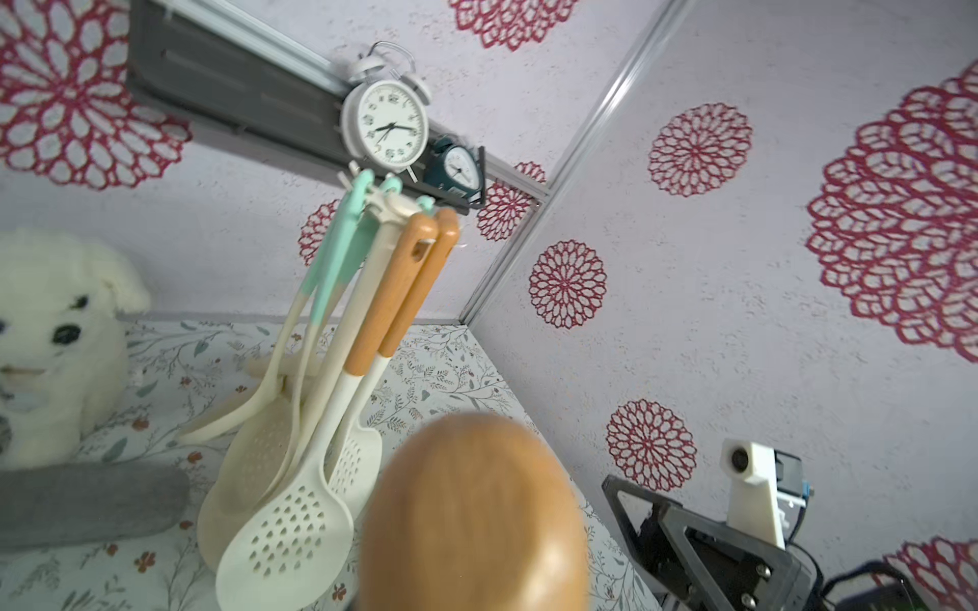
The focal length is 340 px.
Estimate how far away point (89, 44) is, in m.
0.346
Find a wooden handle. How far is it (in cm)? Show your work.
Pixel: (409, 255)
Edge pixels: (352, 375), (428, 216)
Apparent size = √((428 - 352)² + (375 - 216)²) = 176 px
Real size ≈ 12.6 cm
Depth = focal length × real size / apparent size = 340 × 12.6 / 176 = 24.3 cm
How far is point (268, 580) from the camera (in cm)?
28.9
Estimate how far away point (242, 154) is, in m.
0.475
